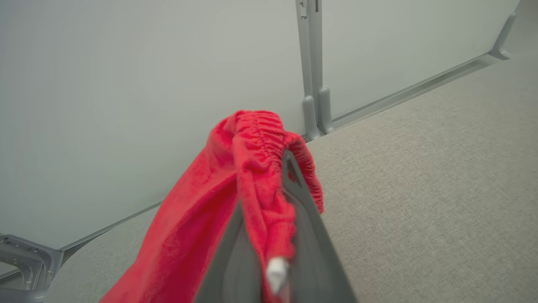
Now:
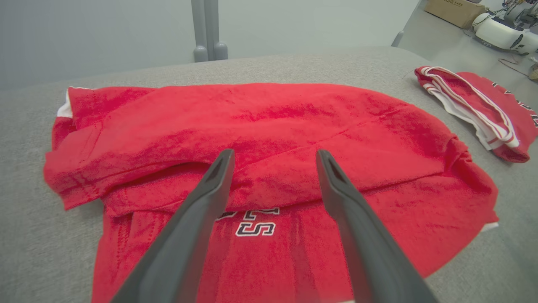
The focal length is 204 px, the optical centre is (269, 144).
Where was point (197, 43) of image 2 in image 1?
[305, 93]
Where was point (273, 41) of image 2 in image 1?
[370, 69]
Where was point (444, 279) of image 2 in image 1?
out of view
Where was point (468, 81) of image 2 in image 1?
out of view
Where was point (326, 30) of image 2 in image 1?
[424, 41]
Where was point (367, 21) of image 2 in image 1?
[470, 16]
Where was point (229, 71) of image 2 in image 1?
[384, 149]
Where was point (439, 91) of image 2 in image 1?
out of view
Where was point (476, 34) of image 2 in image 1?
out of view
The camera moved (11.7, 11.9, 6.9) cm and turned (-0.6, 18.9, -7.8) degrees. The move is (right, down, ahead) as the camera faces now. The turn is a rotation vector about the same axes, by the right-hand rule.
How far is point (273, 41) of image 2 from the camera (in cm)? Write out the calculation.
In image 1: (370, 69)
Lens distortion: small
Without the rotation = (370, 69) rotated by (0.6, -18.9, 7.8) degrees = (304, 83)
Shift in y = 83 - 41 = 42 px
Pixels from centre = 83 - 144 = -61 px
Depth = (focal length * move down - pixels from centre * move ahead) / shift = (204 * 11.9 - (-61) * 6.9) / 42 = (2427.6 - (-420.9)) / 42 = 2848.5 / 42 = 67.8 cm
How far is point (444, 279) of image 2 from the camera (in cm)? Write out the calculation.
In image 1: out of view, so can't triangulate
Depth by eye ~ 14.0 cm
